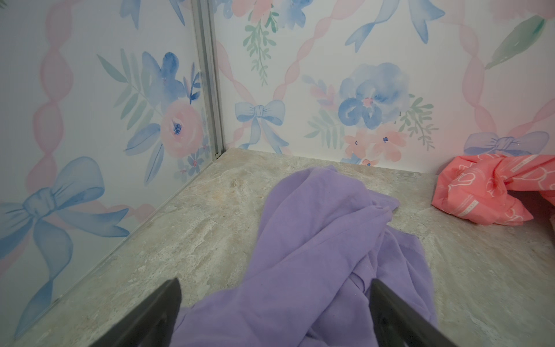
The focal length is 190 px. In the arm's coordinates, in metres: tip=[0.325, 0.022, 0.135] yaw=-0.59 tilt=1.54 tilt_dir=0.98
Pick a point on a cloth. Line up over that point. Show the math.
Cloth: at (315, 255)
Going straight down, the gripper lands: below the picture
Offset right in the picture ≈ 0.049 m
Offset up in the picture ≈ 0.088 m
Picture right, in the arm's axes = (cos(yaw), sin(yaw)) = (cos(-0.59), sin(-0.59)) = (0.831, -0.556)
Picture up, in the arm's axes = (-sin(yaw), cos(yaw)) = (0.556, 0.831)
Move = offset right × picture right + offset up × picture up = 0.049 × (0.831, -0.556) + 0.088 × (0.556, 0.831) = (0.090, 0.046) m
New position = tip + move = (0.325, 0.022) + (0.090, 0.046) = (0.415, 0.068) m
Distance to move = √(0.090² + 0.046²) = 0.101 m
Lined up already (within 0.02 m)? 0.101 ≥ 0.02, so no
